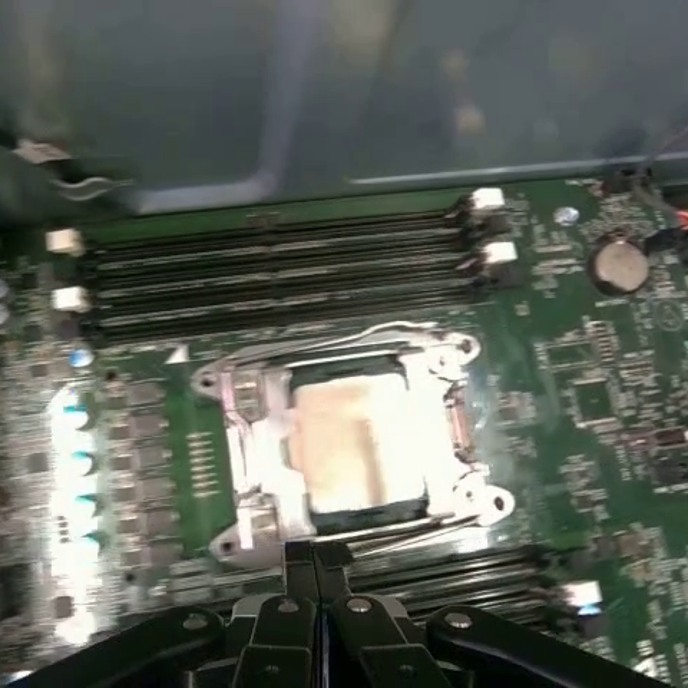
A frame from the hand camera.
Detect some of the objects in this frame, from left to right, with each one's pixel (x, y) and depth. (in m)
- black RAM slot: [238, 238]; 0.204 m
- black RAM slot: [251, 303]; 0.204 m
- black RAM slot: [255, 275]; 0.205 m
- black RAM slot: [270, 316]; 0.201 m
- black RAM slot: [333, 258]; 0.207 m
- black RAM slot: [374, 572]; 0.188 m
- black RAM slot: [393, 277]; 0.209 m
- black RAM slot: [445, 240]; 0.211 m
- black RAM slot: [460, 582]; 0.189 m
- black RAM slot: [495, 598]; 0.188 m
- black RAM slot: [533, 612]; 0.188 m

